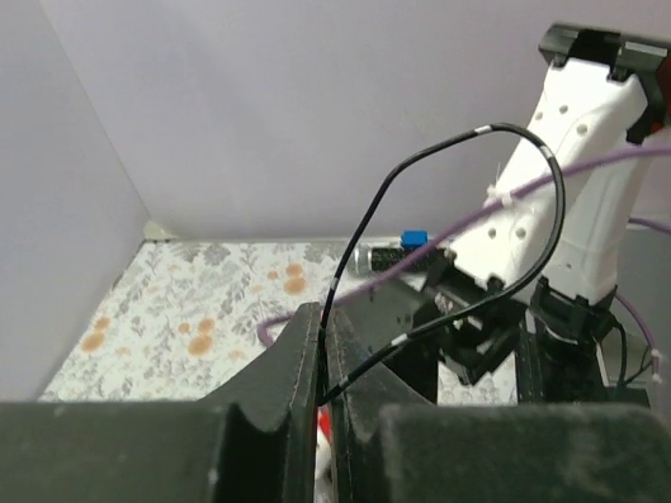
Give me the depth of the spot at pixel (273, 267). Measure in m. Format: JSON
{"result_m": 0.889}

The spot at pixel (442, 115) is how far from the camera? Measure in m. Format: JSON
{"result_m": 0.769}

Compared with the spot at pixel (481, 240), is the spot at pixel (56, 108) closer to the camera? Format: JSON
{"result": false}

